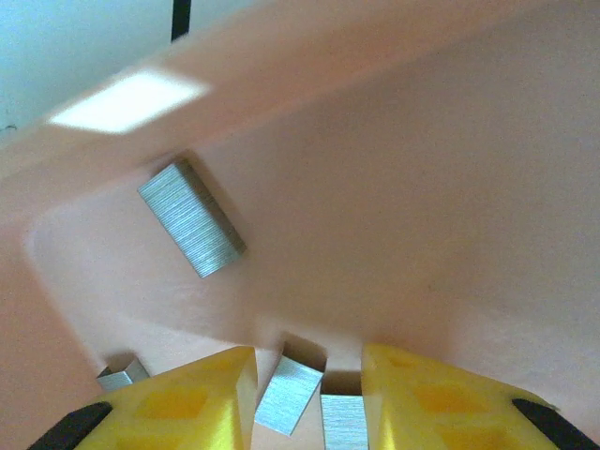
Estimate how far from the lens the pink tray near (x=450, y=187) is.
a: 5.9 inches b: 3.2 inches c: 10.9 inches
b

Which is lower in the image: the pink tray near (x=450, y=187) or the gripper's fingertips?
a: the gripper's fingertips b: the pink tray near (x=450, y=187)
a

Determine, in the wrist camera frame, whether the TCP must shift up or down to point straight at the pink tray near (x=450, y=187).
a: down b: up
b

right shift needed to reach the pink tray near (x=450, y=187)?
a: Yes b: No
a

